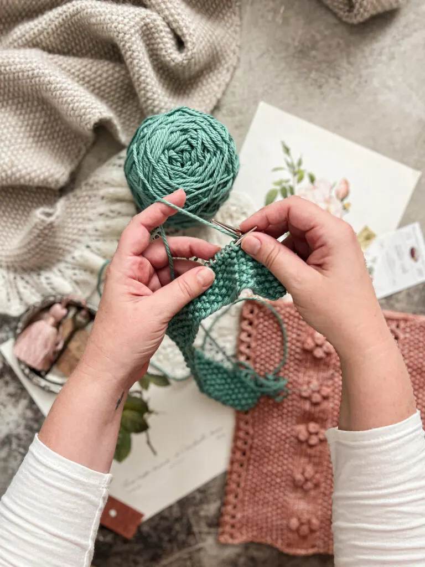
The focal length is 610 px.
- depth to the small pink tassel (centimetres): 58
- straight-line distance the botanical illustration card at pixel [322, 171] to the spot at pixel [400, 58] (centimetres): 14
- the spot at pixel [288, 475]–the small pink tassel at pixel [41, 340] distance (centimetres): 27
